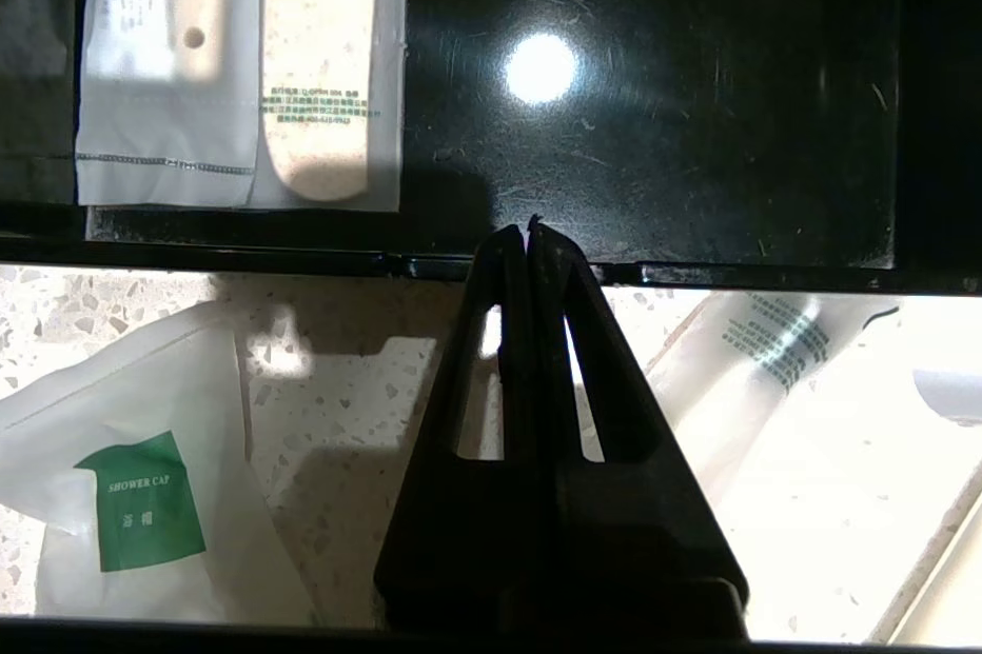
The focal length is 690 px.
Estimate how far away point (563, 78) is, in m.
0.17
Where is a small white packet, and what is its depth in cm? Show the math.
Position in the image: (167, 136)
Endpoints: (84, 49), (258, 51)
Size in pixels = sqrt((258 - 84)^2 + (51 - 49)^2) = 174 px
Real size ≈ 3.9 cm
Distance from the camera = focal length * real size / size in pixels = 690 * 3.9 / 174 = 15.5 cm
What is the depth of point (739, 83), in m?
0.17
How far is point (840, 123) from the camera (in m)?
0.17
